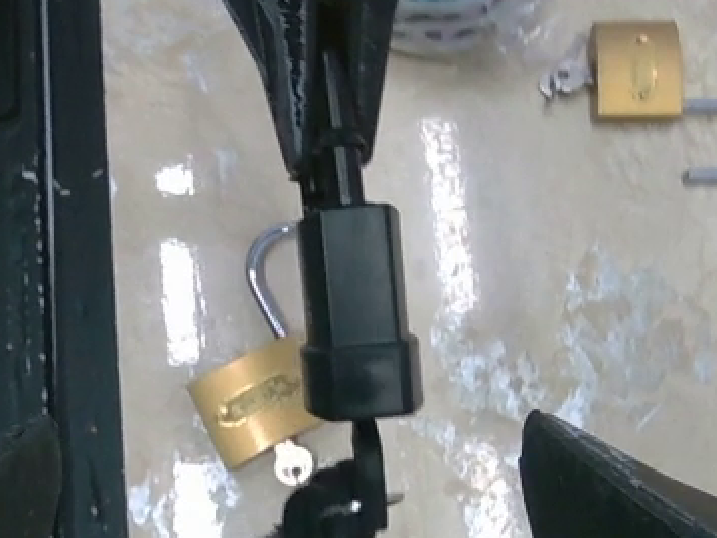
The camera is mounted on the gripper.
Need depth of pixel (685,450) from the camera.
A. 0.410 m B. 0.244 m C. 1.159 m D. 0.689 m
A. 0.410 m
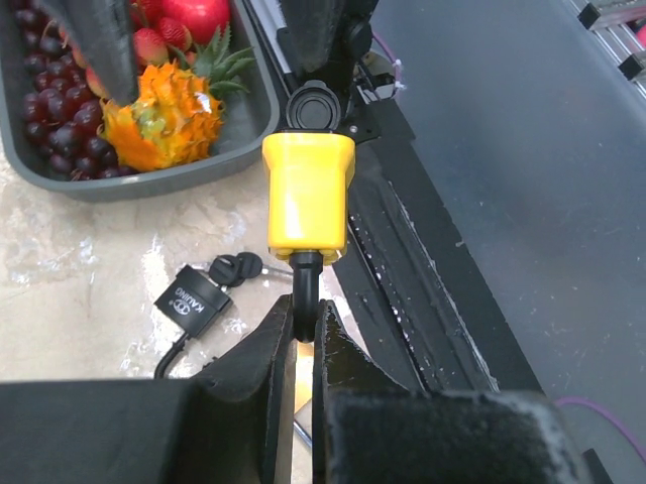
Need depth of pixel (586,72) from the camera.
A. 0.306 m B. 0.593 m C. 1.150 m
B. 0.593 m
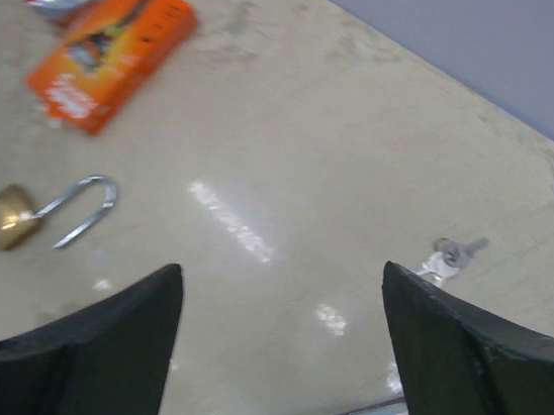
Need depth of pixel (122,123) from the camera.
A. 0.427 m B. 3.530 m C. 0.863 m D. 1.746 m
A. 0.427 m
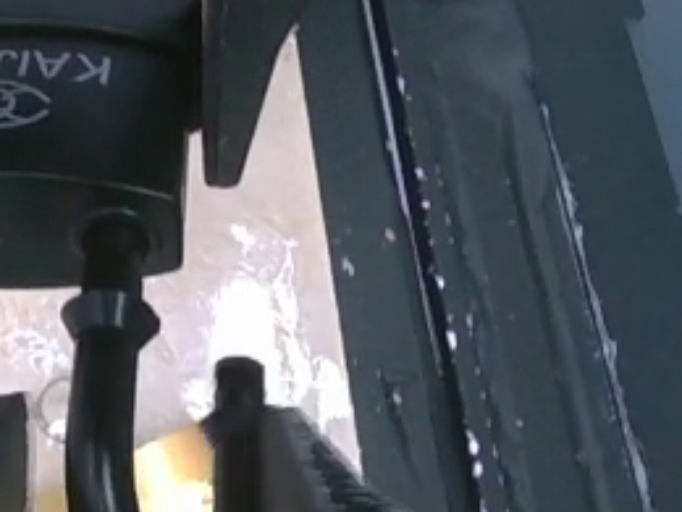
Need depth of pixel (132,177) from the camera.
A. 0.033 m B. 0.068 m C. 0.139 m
C. 0.139 m
